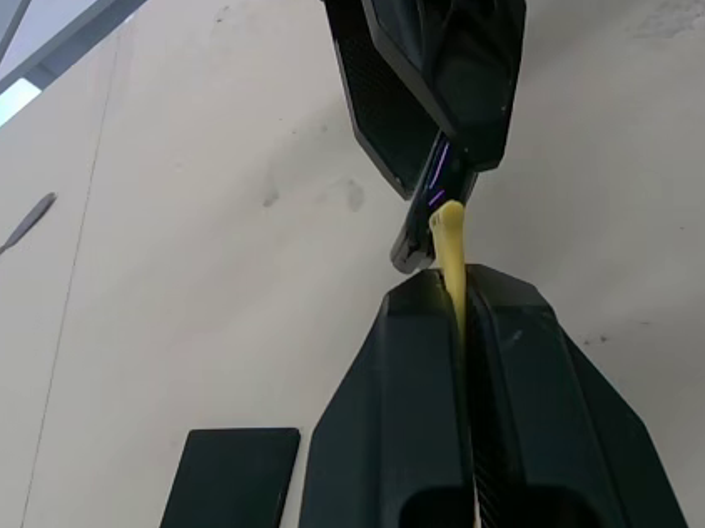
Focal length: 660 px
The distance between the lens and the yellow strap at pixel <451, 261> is 8.9 cm.
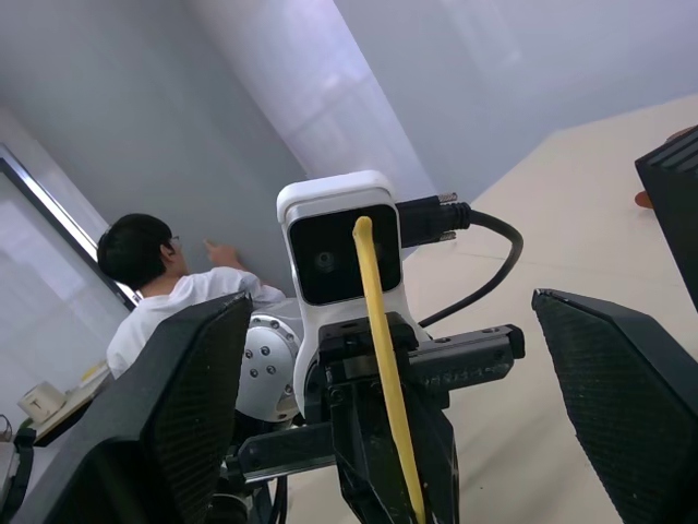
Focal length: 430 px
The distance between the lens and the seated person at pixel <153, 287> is 118.2 cm.
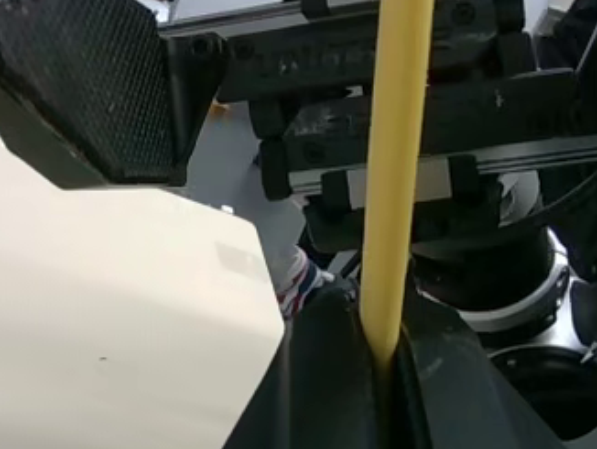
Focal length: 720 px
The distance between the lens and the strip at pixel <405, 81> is 6.7 cm.
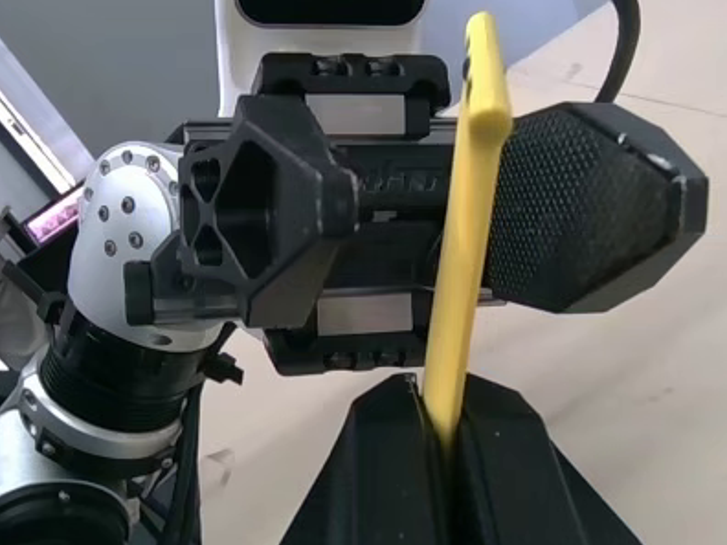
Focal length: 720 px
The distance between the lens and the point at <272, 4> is 15.3 cm.
